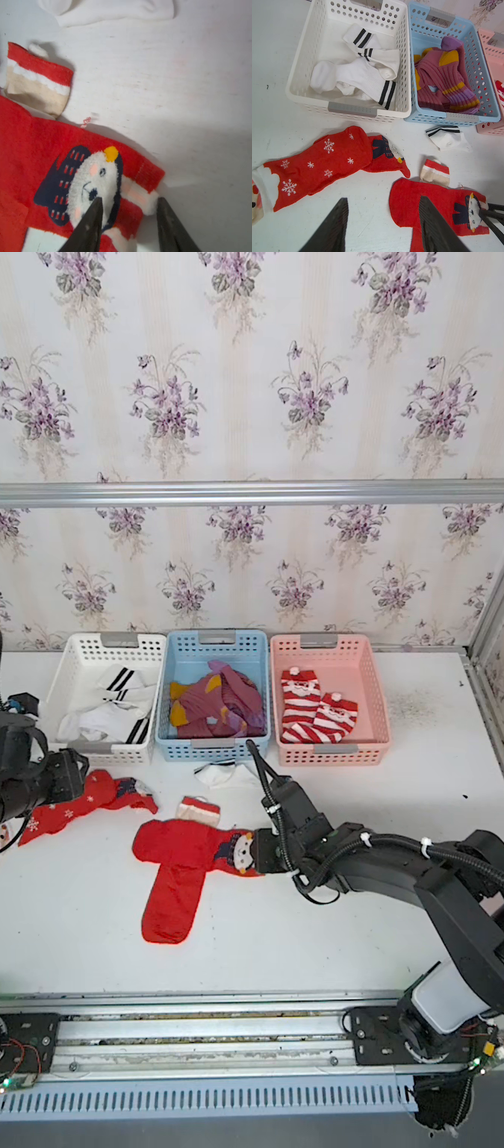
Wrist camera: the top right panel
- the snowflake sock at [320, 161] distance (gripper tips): 20.0 centimeters
